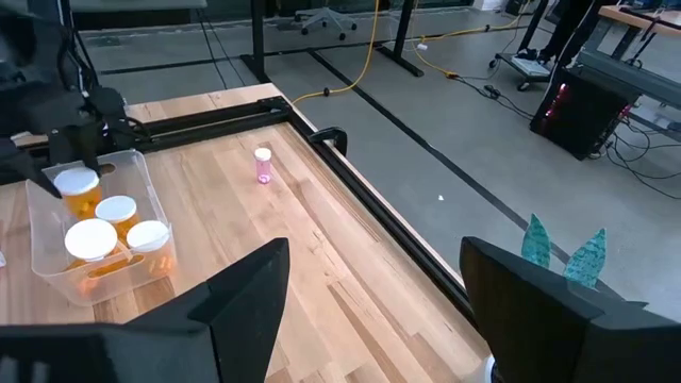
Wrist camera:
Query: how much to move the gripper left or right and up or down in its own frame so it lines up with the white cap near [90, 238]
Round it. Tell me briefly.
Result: It's 29 centimeters left and 12 centimeters down.
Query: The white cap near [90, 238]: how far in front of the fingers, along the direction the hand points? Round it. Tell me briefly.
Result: Around 23 centimeters forward.
